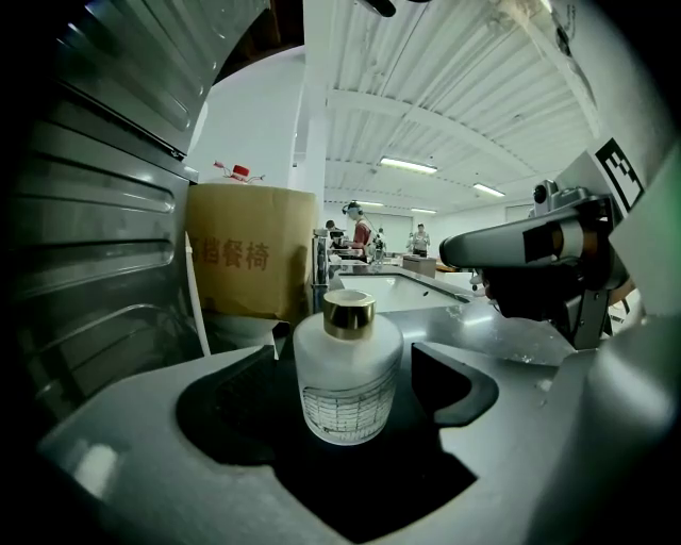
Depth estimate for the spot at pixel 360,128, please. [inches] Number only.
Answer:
80.4
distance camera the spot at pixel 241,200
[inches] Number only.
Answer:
17.0
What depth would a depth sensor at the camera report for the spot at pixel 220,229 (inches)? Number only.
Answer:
17.1
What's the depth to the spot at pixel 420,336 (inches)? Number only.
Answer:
8.8
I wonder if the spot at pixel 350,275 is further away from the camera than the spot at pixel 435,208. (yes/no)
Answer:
no
